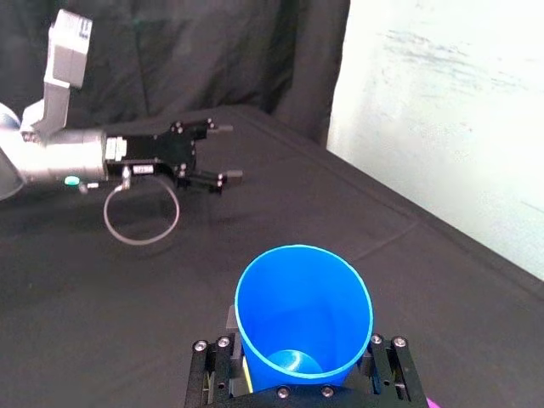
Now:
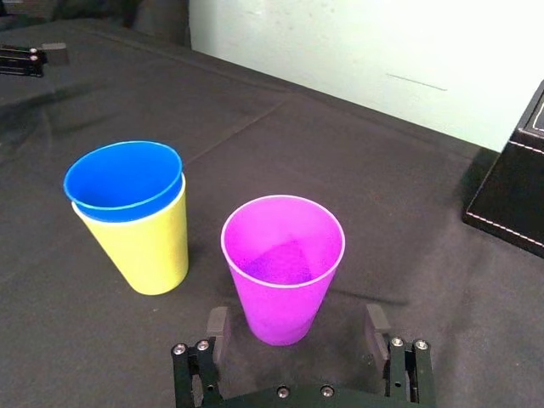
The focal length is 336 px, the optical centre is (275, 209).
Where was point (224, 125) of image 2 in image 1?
[350, 246]
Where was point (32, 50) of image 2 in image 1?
[219, 176]
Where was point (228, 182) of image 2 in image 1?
hidden
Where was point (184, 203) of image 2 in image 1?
hidden
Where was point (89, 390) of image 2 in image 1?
out of view
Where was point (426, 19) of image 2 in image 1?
out of view
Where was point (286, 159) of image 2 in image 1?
[406, 300]
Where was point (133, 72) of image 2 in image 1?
[277, 169]
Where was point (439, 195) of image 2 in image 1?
out of view
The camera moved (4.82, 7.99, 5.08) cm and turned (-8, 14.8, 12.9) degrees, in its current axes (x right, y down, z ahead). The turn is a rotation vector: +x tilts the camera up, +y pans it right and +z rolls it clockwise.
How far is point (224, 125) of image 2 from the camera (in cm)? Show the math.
Same point in image 1: (350, 246)
Lens distortion: small
With the camera's turn undone = (350, 246) rotated by (8, -14.8, -12.9) degrees = (263, 191)
Shift in y = 191 − 125 = 66 px
Pixels from centre = 191 − 209 = -18 px
Depth = (focal length × move down − pixels from centre × move ahead) ÷ shift = (336 × 7.99 − (-18) × 5.08) ÷ 66 = (2684.64 − (-91.44)) ÷ 66 = 2776.08 ÷ 66 = 42.1 cm
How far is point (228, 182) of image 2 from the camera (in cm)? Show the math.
Same point in image 1: hidden, so can't triangulate
Depth ≈ 33.8 cm
